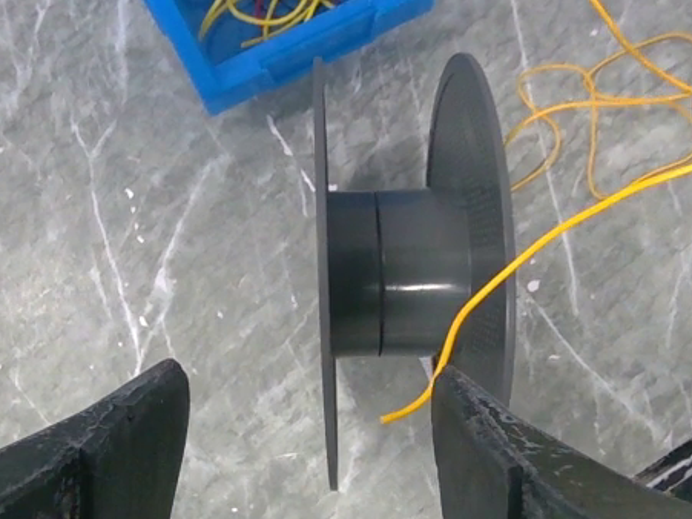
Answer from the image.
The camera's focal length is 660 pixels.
As pictured, is the spool seen at (416, 243) to the right or the left of the gripper fingers?

right

Which horizontal direction does the blue bin seen at (235, 72) take toward the spool seen at (416, 243) in this image, right or left?

right

with the blue bin seen at (235, 72) as reference, is the spool seen at (416, 243) up or down in the image

down

